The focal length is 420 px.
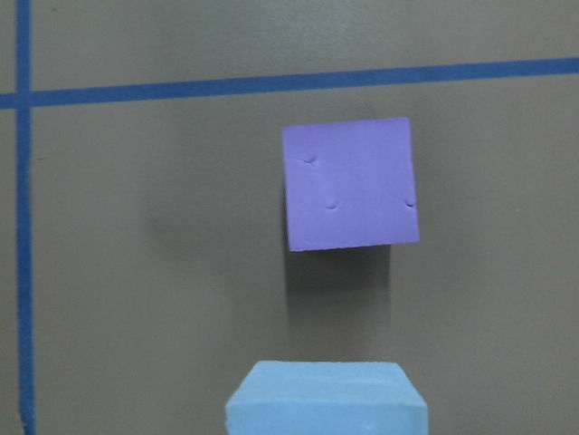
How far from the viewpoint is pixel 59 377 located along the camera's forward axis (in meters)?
0.252

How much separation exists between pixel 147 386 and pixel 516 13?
12.56 inches

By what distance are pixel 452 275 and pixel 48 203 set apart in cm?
24.9

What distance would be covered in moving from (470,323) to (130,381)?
20.7 cm

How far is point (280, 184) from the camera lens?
253mm

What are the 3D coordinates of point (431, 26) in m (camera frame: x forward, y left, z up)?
(0.255, -0.087, 0.116)

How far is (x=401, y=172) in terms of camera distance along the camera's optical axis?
0.191 m

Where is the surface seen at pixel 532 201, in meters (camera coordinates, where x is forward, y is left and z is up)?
(0.251, -0.146, 0.009)

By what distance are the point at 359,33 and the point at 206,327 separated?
201 mm

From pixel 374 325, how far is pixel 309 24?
187 millimetres

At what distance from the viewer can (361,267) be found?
251 millimetres

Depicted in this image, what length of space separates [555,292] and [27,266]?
0.320 metres

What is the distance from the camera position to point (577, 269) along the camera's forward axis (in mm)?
250

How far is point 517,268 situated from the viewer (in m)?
0.250

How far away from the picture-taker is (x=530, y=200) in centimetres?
25.1

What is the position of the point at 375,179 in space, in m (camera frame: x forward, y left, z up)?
(0.191, -0.039, 0.016)

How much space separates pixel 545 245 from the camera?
25.1 cm

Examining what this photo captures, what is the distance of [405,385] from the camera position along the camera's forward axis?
140mm
